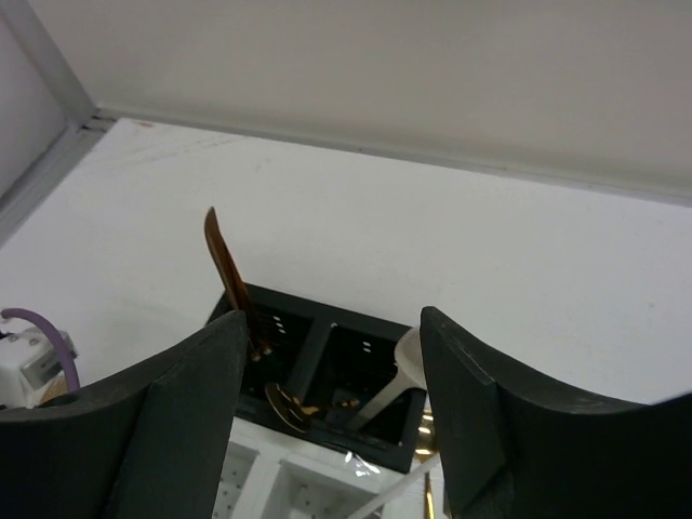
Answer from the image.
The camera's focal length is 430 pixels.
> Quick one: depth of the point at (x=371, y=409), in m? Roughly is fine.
0.34 meters
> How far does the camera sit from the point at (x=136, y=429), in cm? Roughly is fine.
7 centimeters
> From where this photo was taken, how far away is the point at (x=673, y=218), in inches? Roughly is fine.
22 inches
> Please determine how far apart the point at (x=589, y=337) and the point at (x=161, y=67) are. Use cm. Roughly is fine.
71 centimeters
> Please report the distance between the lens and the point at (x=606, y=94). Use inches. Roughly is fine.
20 inches
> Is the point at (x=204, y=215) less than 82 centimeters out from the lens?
yes
